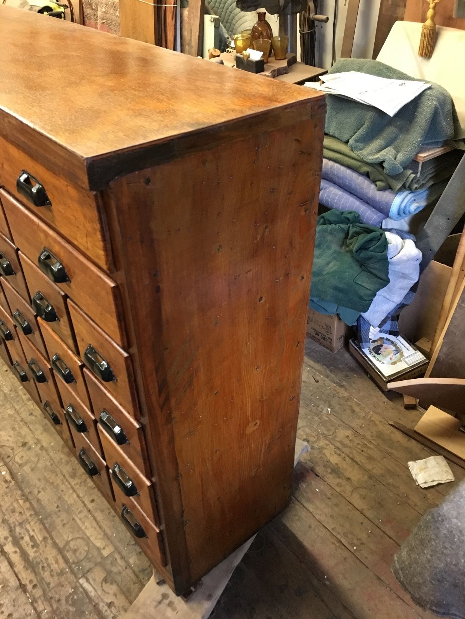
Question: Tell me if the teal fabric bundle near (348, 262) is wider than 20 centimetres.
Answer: Yes.

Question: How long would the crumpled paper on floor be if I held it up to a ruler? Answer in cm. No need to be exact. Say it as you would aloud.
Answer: Fourteen centimetres.

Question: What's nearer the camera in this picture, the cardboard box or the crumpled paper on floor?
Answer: The crumpled paper on floor.

